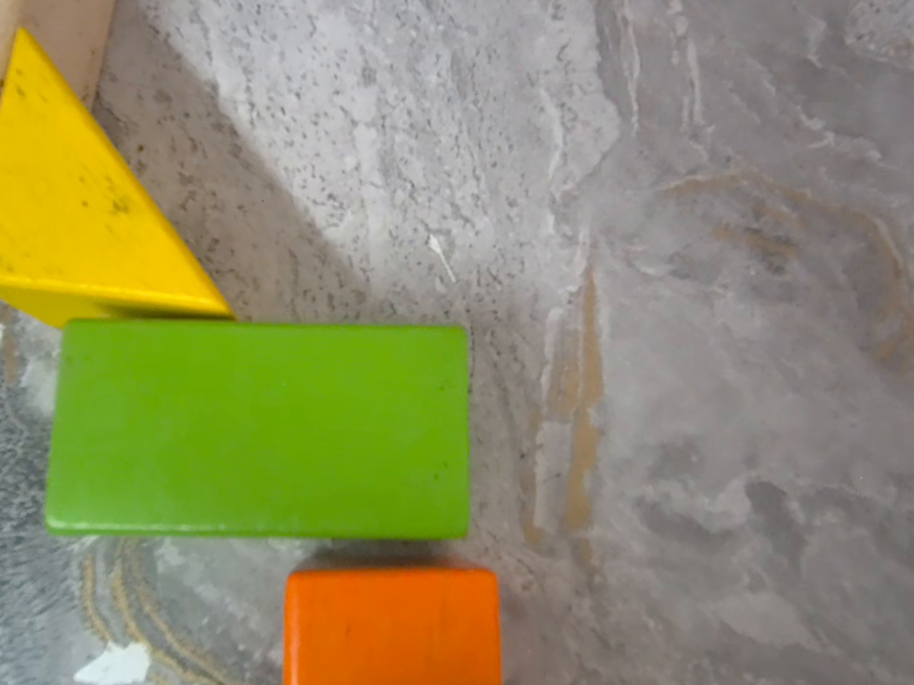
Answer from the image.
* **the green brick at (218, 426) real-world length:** 2.4 inches
